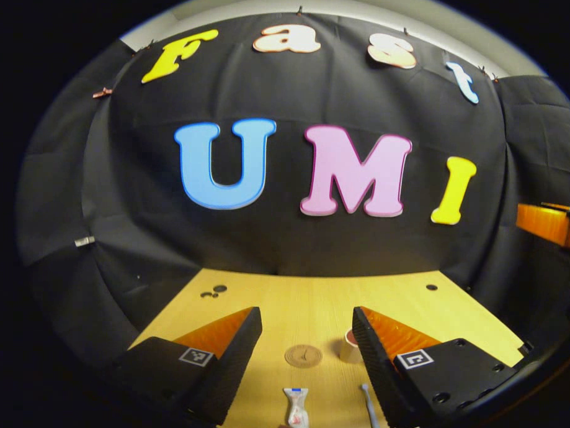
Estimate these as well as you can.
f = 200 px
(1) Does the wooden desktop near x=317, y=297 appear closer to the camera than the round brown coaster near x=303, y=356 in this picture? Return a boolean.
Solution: false
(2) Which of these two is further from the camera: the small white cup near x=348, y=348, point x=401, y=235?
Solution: Point x=401, y=235 is further.
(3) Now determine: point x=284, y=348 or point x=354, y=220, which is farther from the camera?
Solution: Point x=354, y=220 is more distant.
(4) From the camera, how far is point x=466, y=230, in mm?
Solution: I'd say 602 mm.
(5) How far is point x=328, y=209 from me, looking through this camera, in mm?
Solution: Point x=328, y=209 sits about 608 mm away.
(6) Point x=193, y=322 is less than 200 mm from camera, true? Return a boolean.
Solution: false
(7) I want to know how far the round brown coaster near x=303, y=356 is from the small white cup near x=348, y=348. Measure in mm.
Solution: It comes to 125 mm.
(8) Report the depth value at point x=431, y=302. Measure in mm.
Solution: Around 494 mm.
